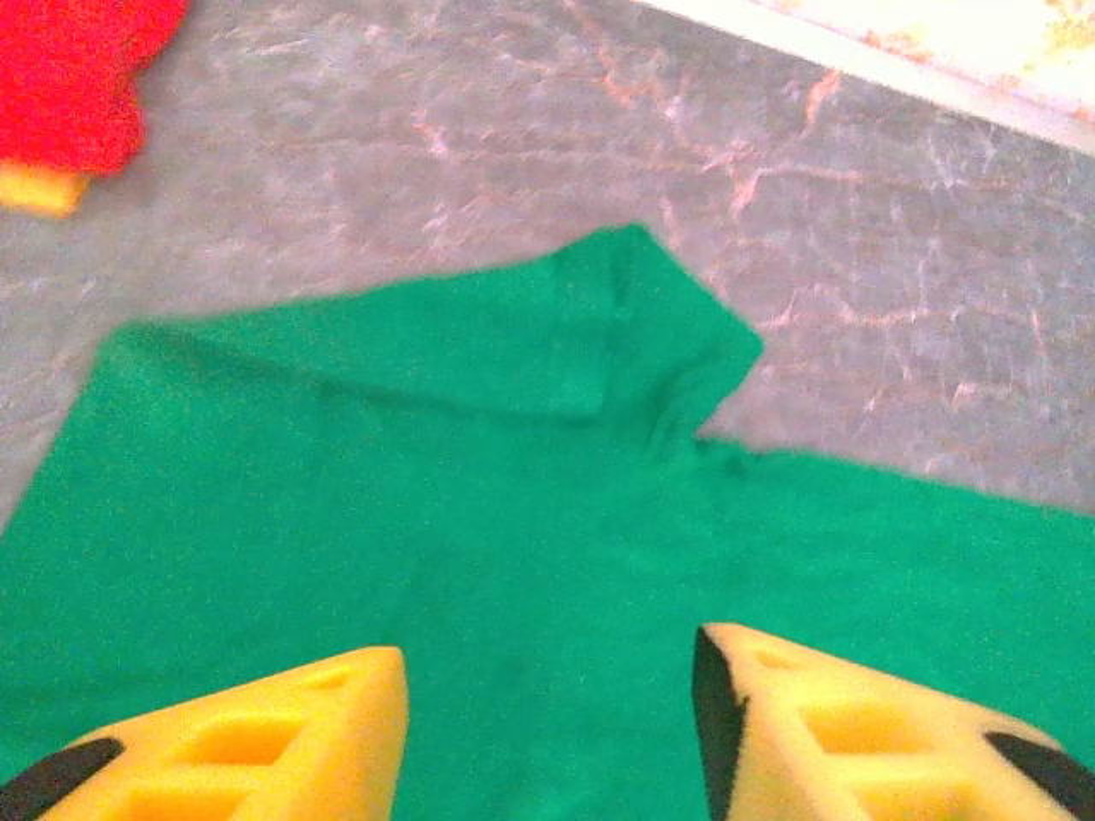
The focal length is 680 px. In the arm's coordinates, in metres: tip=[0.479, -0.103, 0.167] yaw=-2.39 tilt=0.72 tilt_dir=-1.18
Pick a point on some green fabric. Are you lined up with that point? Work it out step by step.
Green fabric: pixel (457, 471)
Spot straight below the gripper: (426, 598)
Gap right in the picture ~ 0.011 m
Gap up in the picture ~ 0.045 m
Picture right, in the arm's axes = (cos(yaw), sin(yaw)) = (cos(-2.39), sin(-2.39)) = (-0.731, -0.683)
Picture up, in the arm's axes = (-sin(yaw), cos(yaw)) = (0.683, -0.731)
Move = gap right * picture right + gap up * picture up = 0.011 * (-0.731, -0.683) + 0.045 * (0.683, -0.731) = (0.023, -0.040) m
Goal = tip + move = (0.479, -0.103) + (0.023, -0.040) = (0.502, -0.143) m
Length of the move = sqrt(0.023**2 + (-0.040)**2) = 0.046 m
Lined up (within 0.02 m)? 0.046 >= 0.02, so no
